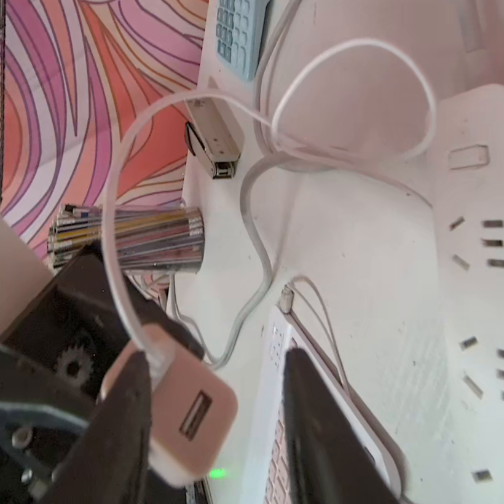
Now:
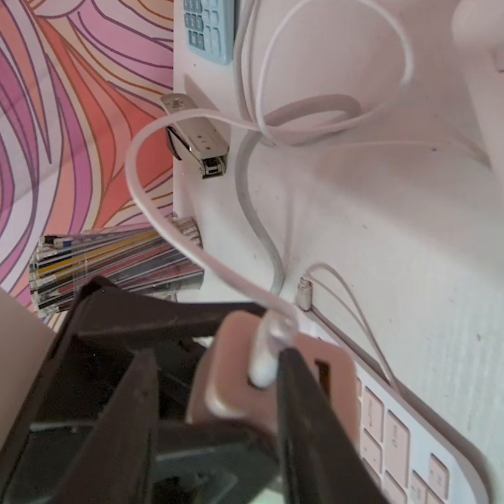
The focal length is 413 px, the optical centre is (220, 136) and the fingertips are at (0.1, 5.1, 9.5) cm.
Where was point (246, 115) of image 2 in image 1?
[259, 132]
